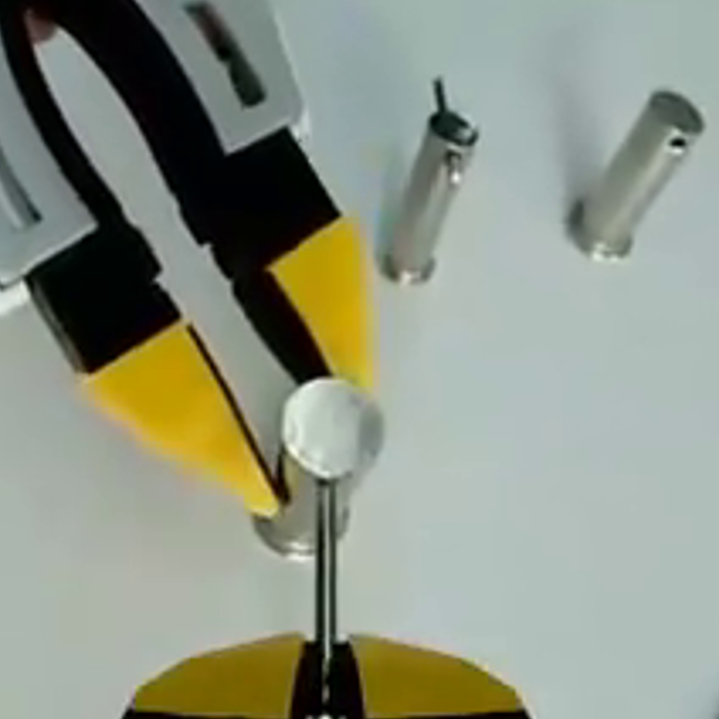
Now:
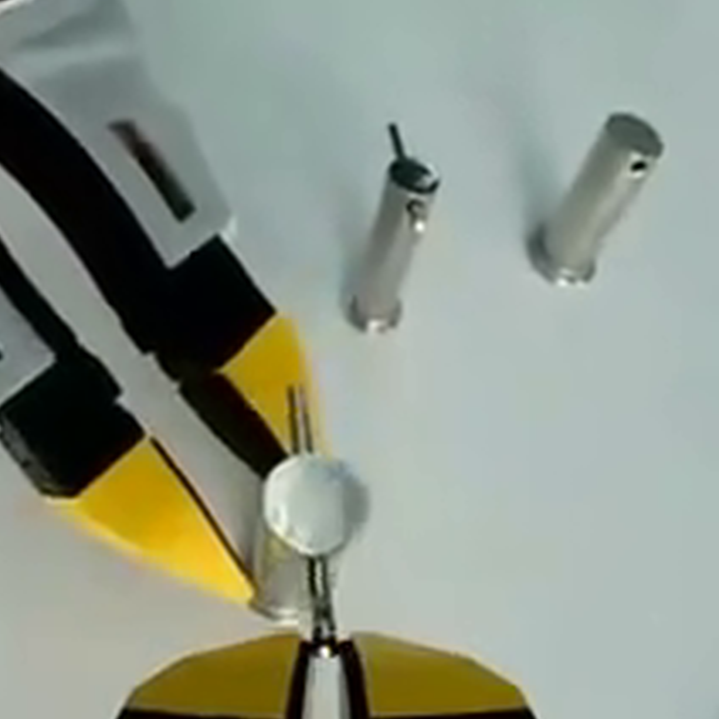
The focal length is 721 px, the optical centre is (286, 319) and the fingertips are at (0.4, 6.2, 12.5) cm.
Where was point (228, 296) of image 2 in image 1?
[290, 191]
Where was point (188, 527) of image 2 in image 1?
[216, 423]
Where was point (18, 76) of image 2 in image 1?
out of view
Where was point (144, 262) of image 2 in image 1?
[203, 146]
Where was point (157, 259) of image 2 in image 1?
[217, 143]
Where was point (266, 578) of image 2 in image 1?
[289, 499]
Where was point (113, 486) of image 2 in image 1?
[140, 367]
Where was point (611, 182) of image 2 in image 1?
[651, 159]
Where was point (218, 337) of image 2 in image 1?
[273, 231]
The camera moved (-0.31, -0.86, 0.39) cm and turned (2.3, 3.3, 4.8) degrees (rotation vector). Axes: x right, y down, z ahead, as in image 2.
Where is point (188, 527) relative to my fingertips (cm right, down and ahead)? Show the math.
Match in image 1: (216, 423)
Lens distortion: too large to triangulate
Estimated depth ≈ 13.9 cm
Right of the camera ≈ -2.0 cm
Down from the camera ≈ 4.2 cm
From the fingertips = (right, down, depth) − fingertips = (-2.0, 4.2, 13.9) − (0.4, 6.2, 12.5) = (-2.4, -2.0, 1.4) cm
If I closed now, would that point be between the fingertips? no
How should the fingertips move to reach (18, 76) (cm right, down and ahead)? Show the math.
Match in image 1: out of view, so can't triangulate
Estimated depth ≈ 13.3 cm
Right of the camera ≈ -5.4 cm
Down from the camera ≈ -4.9 cm
From the fingertips = (right, down, depth) − fingertips = (-5.4, -4.9, 13.3) − (0.4, 6.2, 12.5) = (-5.8, -11.1, 0.8) cm
If I closed now, would that point be between the fingertips? no
